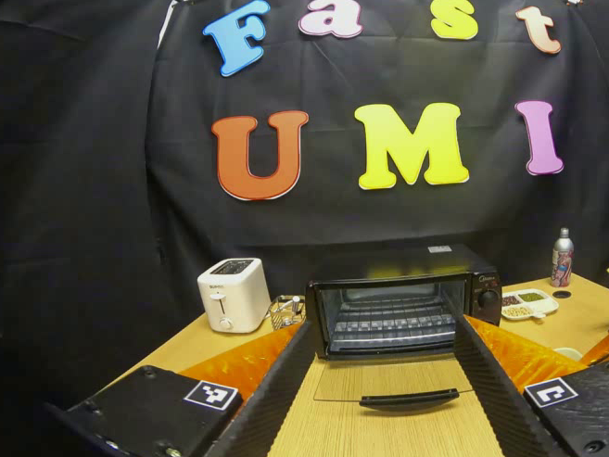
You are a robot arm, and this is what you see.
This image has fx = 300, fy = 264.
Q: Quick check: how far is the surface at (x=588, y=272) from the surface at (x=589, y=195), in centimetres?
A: around 33.2 cm
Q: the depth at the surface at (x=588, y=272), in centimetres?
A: around 68.4 cm
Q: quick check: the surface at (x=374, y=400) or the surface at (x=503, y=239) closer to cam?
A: the surface at (x=374, y=400)
